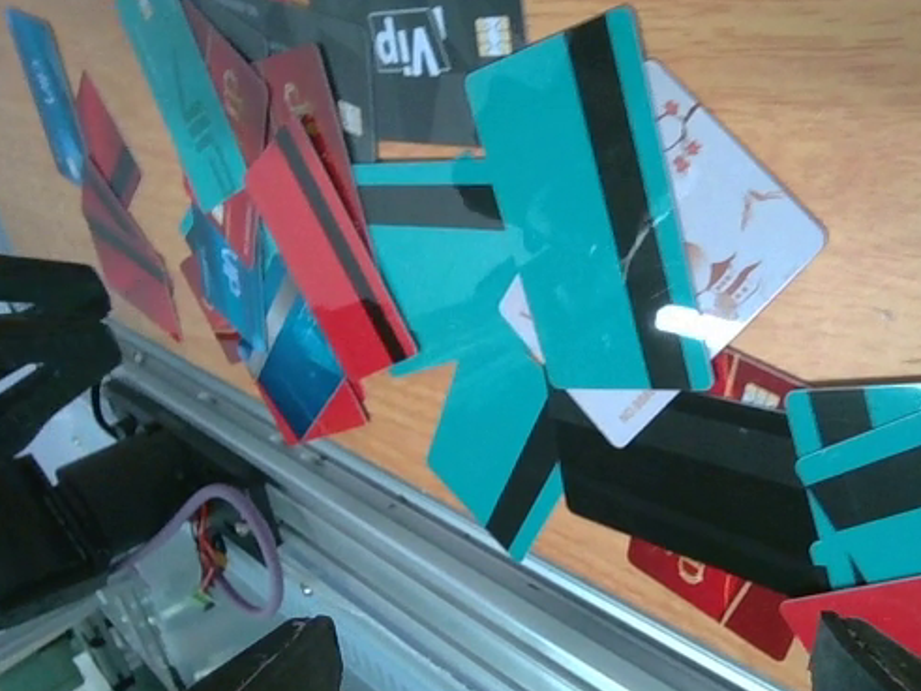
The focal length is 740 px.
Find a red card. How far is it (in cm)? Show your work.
Position in the image: (295, 194)
Opposite edges: (270, 147), (382, 366)
Size in the image = √((382 - 270)² + (366 - 147)²) = 246 px
Actual size ≈ 8.4 cm
Depth = focal length × actual size / size in the image = 740 × 8.4 / 246 = 25.3 cm
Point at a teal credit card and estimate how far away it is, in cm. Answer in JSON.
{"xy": [149, 10], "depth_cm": 27.2}
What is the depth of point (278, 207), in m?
0.266
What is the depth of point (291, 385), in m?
0.324
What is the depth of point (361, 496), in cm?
33.2
